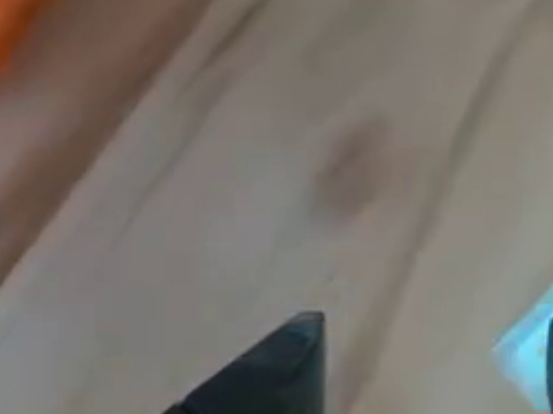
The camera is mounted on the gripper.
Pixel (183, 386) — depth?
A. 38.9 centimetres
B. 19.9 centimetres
B
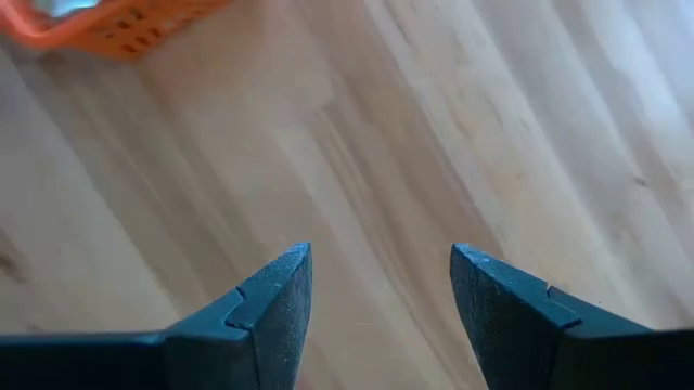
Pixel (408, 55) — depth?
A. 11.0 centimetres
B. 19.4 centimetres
B
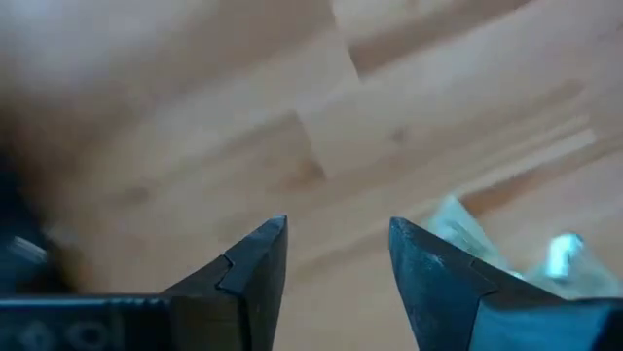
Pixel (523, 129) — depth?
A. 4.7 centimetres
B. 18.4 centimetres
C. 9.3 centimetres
B
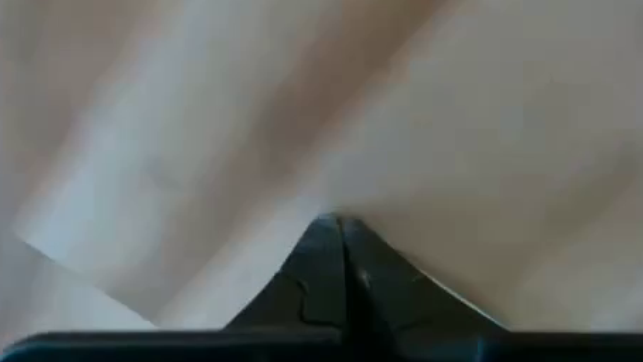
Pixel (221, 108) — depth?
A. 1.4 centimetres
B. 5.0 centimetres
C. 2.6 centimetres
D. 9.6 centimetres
D
